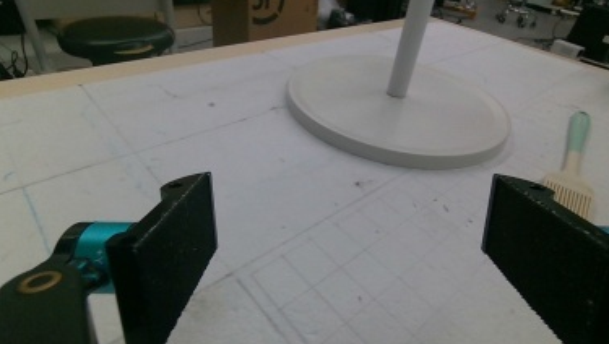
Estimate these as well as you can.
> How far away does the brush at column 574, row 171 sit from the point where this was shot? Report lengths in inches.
~10.6 inches.
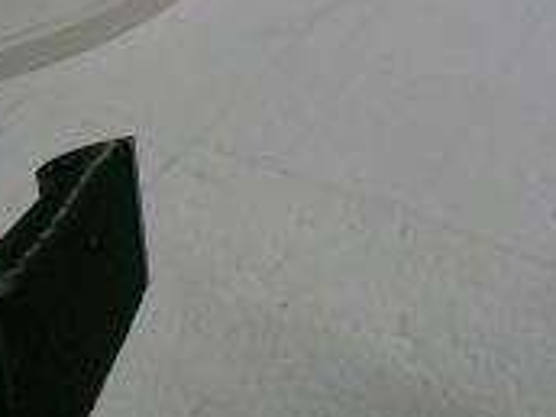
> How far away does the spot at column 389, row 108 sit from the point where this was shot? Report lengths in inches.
~8.1 inches.
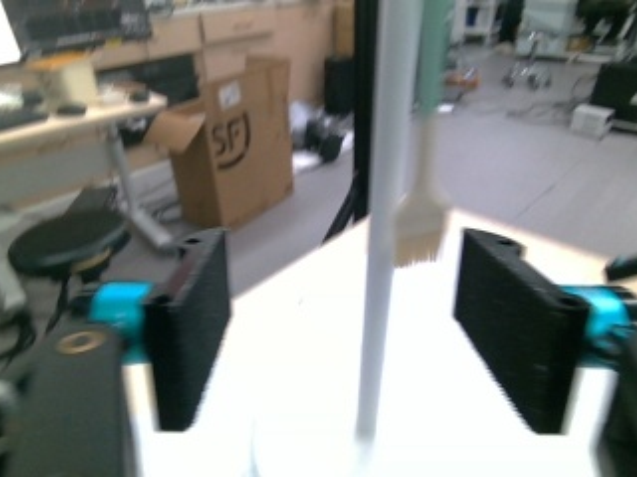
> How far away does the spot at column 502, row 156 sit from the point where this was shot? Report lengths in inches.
~110.3 inches.
